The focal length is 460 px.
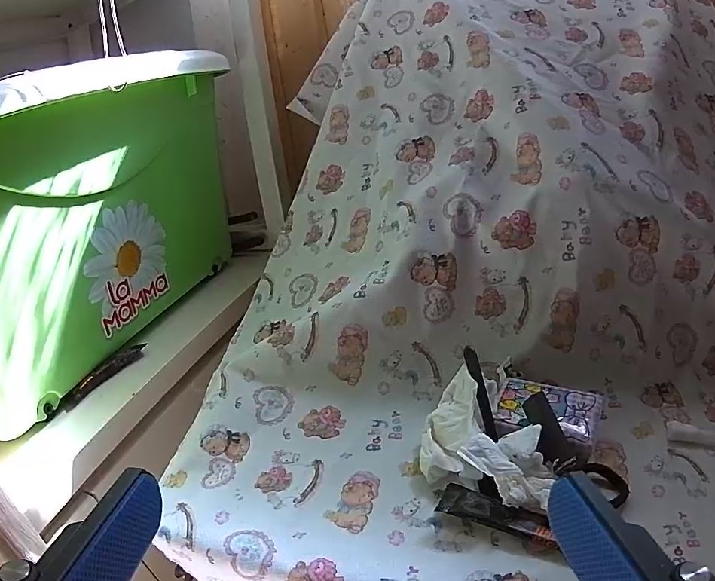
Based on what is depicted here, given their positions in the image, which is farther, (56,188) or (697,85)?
(697,85)

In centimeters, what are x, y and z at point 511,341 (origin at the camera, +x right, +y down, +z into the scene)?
(11.8, 3.8, 33.9)

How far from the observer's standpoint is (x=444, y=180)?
36.3cm

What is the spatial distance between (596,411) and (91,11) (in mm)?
817

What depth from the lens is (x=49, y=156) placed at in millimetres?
297

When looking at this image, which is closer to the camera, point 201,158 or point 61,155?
point 61,155

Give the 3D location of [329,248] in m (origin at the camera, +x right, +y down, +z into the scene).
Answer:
(-0.026, -0.039, 0.430)

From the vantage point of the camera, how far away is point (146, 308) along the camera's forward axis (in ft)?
1.461

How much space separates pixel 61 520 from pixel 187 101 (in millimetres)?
430

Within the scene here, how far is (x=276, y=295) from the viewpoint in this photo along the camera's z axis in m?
0.442

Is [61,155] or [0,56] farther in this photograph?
[0,56]

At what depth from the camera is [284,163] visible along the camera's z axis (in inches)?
23.15

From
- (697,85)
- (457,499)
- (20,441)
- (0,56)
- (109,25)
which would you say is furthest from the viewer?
(109,25)

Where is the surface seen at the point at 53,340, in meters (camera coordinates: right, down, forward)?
(-0.258, 0.036, 0.330)

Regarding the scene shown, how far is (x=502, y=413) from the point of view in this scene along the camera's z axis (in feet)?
0.918

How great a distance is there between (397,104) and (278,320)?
243 mm

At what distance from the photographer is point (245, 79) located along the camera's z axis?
1.741 feet

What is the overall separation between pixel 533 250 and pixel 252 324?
0.873ft

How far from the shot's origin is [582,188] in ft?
1.016

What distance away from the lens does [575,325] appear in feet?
1.062

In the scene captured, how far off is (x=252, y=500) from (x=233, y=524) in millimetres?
22

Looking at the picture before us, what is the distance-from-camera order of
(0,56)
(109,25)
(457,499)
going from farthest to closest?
(109,25) > (0,56) > (457,499)

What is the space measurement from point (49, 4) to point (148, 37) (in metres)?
0.172
